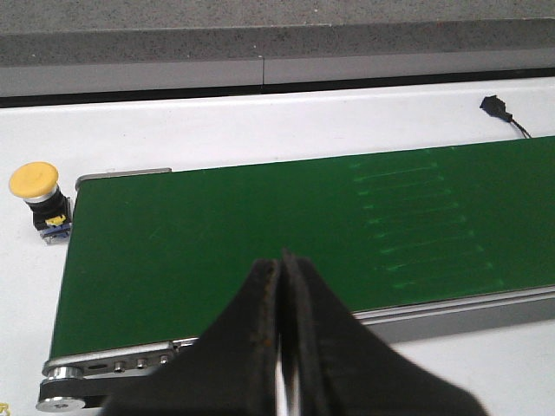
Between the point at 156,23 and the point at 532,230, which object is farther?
the point at 156,23

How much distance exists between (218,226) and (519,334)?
269mm

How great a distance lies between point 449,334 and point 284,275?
0.987ft

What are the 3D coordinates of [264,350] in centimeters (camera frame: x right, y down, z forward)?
(-0.2, 2.7, 7.2)

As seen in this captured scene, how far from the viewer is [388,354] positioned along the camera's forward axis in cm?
7.1

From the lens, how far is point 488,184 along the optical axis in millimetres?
378

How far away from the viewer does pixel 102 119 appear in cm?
51.2

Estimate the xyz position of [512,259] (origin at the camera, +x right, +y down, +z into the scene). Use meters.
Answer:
(0.180, 0.054, 0.329)

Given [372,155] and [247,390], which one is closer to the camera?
[247,390]

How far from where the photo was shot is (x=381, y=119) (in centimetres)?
53.6

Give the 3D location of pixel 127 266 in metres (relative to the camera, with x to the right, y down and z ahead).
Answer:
(-0.110, 0.057, 0.314)

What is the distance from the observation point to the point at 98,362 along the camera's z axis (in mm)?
273

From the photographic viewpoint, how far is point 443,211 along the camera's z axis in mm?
357

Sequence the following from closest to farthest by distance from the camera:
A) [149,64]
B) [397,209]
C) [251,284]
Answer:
[251,284] < [397,209] < [149,64]

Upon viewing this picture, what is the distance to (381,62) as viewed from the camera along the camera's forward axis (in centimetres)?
54.9

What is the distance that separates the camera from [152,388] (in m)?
0.06

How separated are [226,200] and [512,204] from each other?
243 millimetres

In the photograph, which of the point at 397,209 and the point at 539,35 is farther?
the point at 539,35

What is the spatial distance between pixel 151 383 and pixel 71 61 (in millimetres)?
509

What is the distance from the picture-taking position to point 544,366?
34.6 cm

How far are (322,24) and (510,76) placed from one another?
0.975 feet

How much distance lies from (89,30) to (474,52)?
46.5cm

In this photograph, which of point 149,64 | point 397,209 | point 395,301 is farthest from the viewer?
point 149,64
